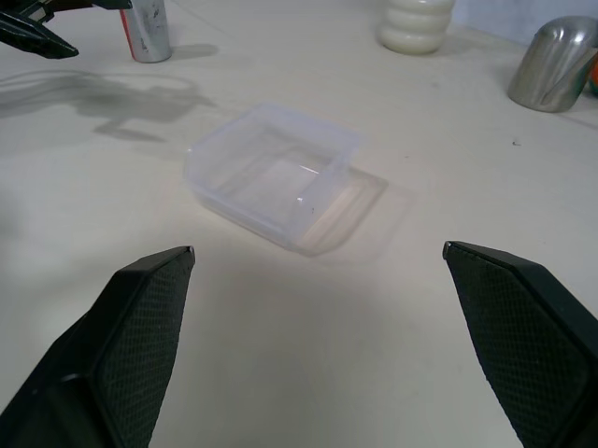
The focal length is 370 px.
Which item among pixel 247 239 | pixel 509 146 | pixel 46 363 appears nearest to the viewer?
pixel 46 363

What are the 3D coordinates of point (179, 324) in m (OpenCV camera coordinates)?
(-0.029, 0.026, 0.091)

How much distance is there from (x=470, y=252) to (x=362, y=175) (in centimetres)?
23.9

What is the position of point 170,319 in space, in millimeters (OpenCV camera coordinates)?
(-29, 23, 84)

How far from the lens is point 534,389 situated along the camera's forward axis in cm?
6.6

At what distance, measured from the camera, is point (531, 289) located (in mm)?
69

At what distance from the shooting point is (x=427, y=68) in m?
0.505

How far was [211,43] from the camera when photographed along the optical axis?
0.536 meters

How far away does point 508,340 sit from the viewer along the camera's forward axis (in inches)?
2.92

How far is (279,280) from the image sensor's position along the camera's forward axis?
24.2cm

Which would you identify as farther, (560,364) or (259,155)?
(259,155)

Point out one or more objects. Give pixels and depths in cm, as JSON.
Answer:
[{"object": "jar", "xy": [416, 23], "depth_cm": 51.8}]

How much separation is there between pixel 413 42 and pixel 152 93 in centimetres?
37.7

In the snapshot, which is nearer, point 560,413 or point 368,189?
point 560,413

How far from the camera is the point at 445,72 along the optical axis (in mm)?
496

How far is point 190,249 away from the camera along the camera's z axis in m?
0.102

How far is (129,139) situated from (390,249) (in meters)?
0.265

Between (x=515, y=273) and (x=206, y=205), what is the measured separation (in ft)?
0.809
